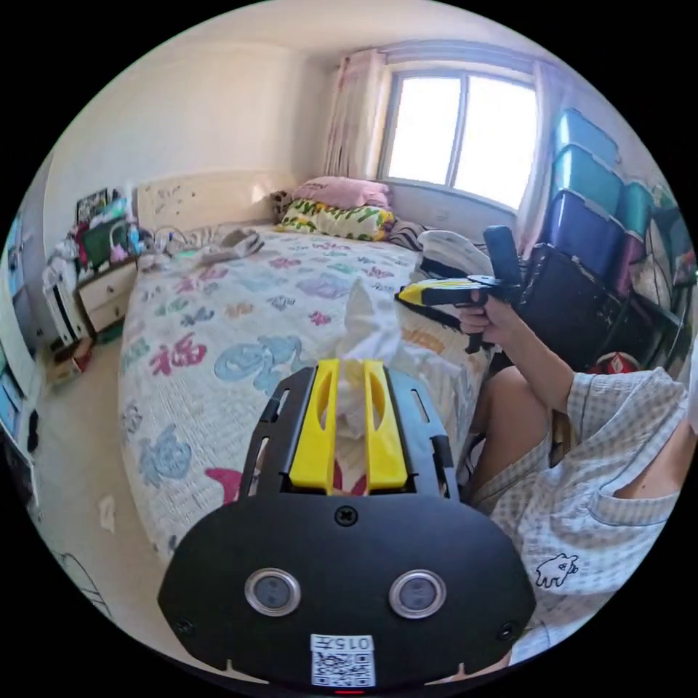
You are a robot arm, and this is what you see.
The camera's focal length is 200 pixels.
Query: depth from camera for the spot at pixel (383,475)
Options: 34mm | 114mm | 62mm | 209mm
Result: 62mm
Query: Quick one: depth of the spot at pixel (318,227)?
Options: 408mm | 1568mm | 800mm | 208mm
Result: 1568mm
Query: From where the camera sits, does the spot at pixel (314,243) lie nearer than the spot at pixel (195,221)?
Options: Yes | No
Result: Yes
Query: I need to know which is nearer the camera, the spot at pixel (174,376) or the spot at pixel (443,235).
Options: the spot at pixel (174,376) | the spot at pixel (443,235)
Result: the spot at pixel (174,376)
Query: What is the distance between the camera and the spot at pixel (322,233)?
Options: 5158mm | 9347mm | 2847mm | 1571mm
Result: 1571mm
